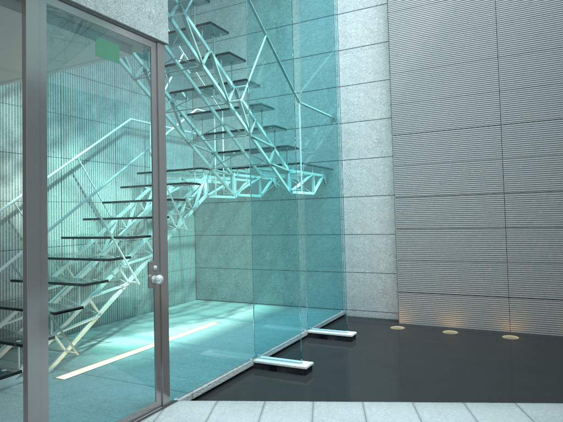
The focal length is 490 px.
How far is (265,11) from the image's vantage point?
3.60 m

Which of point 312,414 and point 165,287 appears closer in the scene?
point 312,414

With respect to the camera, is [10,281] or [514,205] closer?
[10,281]

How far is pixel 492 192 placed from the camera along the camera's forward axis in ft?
14.5

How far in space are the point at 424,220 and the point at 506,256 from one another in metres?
0.79

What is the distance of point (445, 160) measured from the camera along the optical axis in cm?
463

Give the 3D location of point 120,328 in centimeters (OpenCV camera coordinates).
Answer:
(-81, 67, 244)

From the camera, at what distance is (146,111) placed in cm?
268

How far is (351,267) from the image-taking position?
17.1 feet

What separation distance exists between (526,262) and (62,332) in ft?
12.4

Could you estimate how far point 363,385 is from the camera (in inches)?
122

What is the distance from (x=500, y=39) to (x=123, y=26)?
3429 mm

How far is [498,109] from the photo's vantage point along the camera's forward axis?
443cm

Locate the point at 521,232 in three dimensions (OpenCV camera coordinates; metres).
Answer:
(2.13, 0.34, 4.32)

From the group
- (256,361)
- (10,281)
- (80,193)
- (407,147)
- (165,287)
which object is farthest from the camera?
(407,147)

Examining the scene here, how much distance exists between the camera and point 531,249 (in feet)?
14.1

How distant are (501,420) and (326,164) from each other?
8.17 feet

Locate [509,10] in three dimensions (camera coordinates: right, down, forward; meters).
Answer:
(2.06, -1.66, 4.41)

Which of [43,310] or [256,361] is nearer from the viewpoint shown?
[43,310]

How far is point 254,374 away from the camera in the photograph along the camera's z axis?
338 cm

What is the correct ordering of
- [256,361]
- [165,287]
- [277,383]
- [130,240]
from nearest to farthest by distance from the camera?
1. [130,240]
2. [165,287]
3. [277,383]
4. [256,361]

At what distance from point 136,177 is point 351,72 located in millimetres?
3330

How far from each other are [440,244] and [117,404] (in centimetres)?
327
